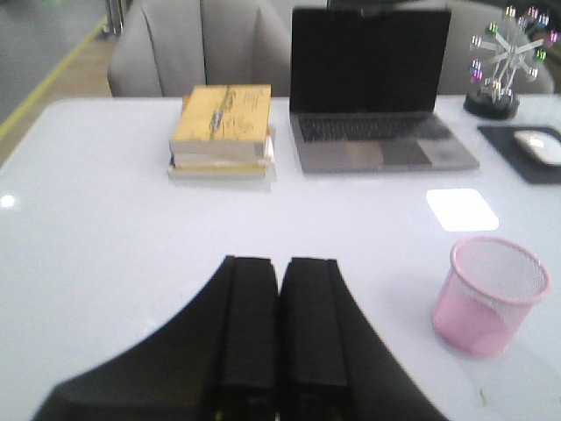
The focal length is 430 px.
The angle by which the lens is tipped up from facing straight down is 50°.
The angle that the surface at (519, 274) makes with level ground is 74°.
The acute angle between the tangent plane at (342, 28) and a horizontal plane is 80°.
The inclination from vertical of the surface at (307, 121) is 89°.
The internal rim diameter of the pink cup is 0.080 m.
